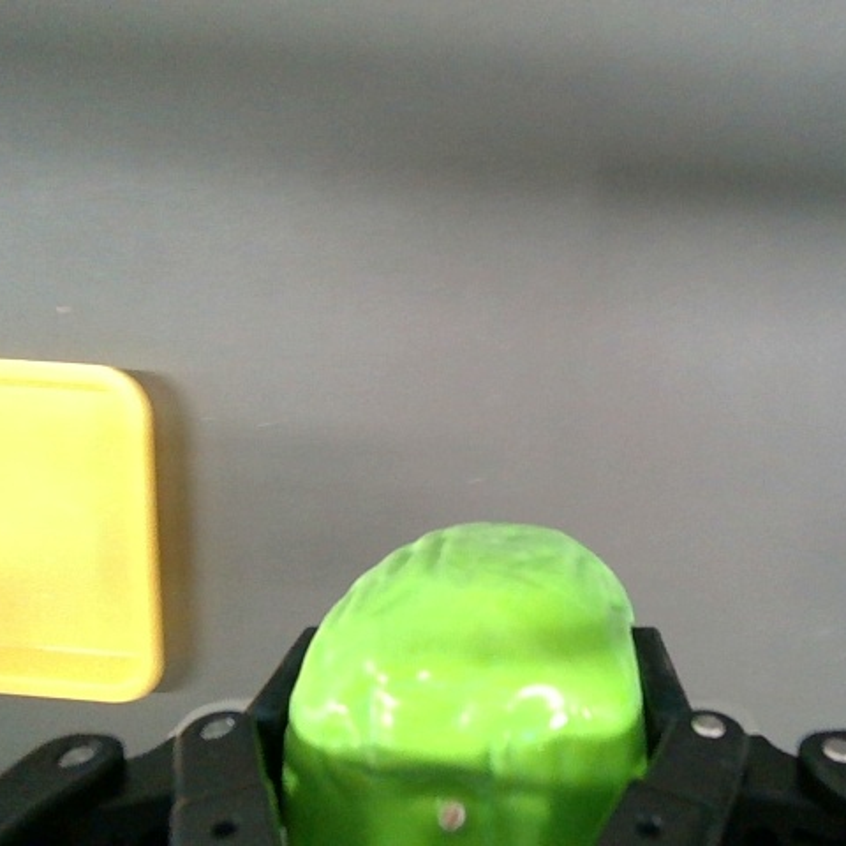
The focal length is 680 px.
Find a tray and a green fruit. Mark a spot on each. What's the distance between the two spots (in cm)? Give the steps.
Tray: pixel (50, 529), depth ≈ 53.0 cm
Green fruit: pixel (464, 679), depth ≈ 10.3 cm
Offset in the image plane ≈ 35.8 cm
Depth offset = 53.0 − 10.3 = 42.7 cm
Distance = √(offset in the image plane² + depth offset²) = √(35.8² + 42.7²) = 55.7 cm
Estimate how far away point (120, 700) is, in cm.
52.4
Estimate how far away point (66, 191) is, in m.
0.484
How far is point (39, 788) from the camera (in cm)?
10.0
